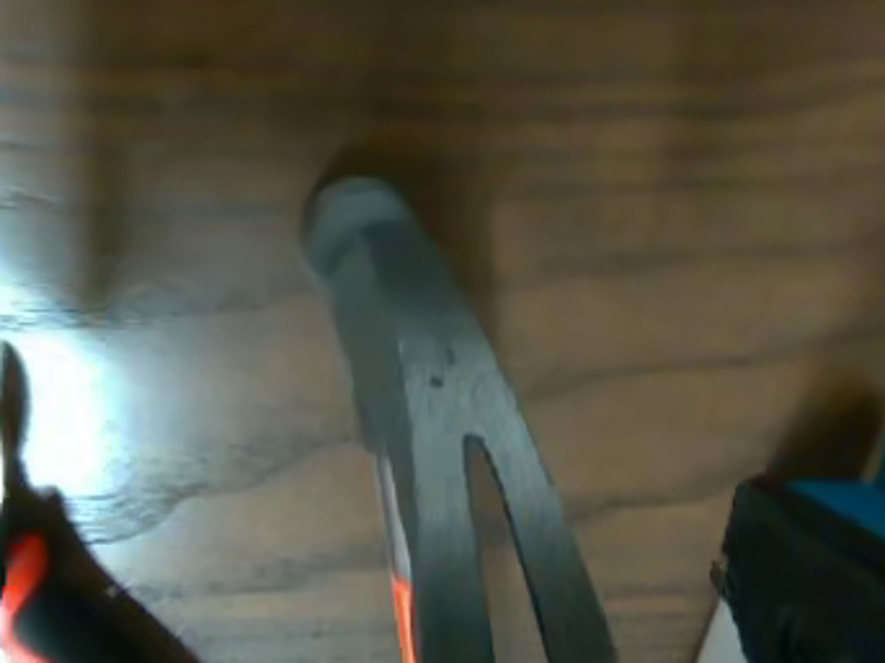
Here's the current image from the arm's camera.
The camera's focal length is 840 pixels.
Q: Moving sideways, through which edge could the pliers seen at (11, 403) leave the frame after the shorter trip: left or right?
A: left
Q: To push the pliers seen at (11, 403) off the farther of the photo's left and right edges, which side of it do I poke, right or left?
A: left
